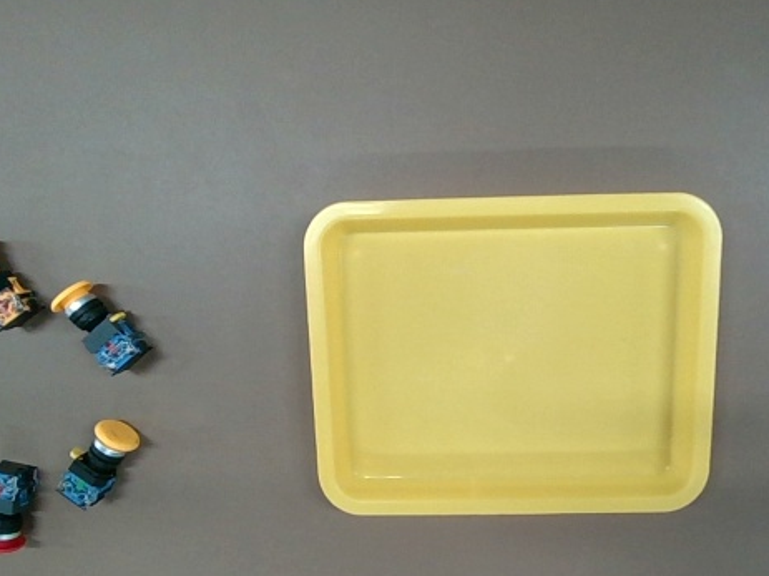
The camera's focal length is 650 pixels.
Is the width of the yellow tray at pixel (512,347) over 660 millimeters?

No.

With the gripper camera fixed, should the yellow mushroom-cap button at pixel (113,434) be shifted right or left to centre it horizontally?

right

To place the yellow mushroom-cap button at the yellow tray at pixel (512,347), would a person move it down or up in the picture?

up

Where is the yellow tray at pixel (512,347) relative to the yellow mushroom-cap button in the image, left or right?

right

